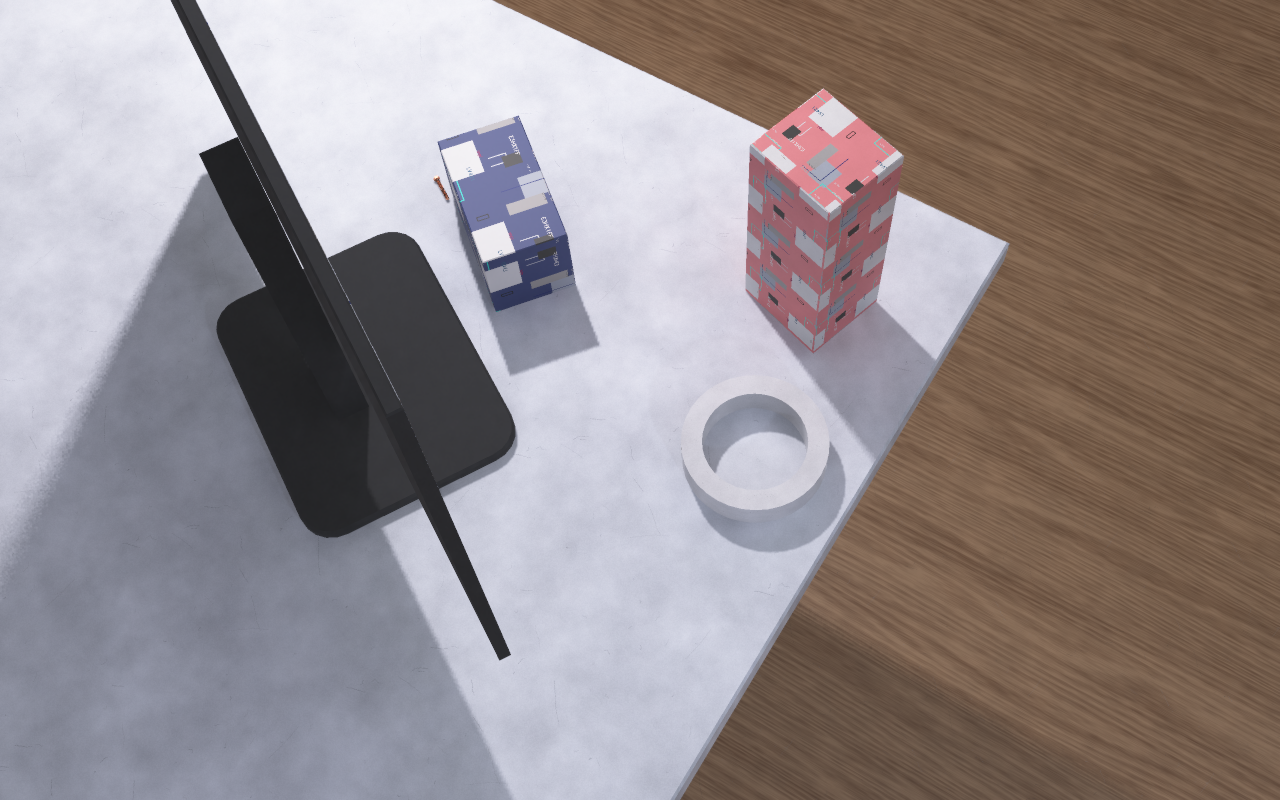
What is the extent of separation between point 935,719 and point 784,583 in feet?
2.51

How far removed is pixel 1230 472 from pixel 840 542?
1.620 ft

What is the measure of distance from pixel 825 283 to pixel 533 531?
0.894 feet

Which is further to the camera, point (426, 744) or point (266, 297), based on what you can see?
point (266, 297)

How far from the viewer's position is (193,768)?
1.00 meters

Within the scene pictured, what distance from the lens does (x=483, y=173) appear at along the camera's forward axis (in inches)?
43.96

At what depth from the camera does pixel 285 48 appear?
50.13 inches

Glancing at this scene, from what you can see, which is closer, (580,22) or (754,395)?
(754,395)

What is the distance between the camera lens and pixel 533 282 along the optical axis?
112.9cm

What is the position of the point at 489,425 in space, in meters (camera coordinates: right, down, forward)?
(-0.111, 0.019, 1.094)

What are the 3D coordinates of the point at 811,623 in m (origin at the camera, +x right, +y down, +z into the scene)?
(0.206, 0.268, 1.781)

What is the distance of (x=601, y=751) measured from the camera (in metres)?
0.99

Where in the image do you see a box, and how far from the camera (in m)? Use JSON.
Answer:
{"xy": [819, 218], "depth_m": 0.964}

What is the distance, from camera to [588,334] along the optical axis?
113.5 centimetres

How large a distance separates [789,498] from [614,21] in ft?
4.36

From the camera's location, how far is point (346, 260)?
1.16 meters

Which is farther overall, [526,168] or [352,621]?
[526,168]

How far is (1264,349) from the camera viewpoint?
1.91m
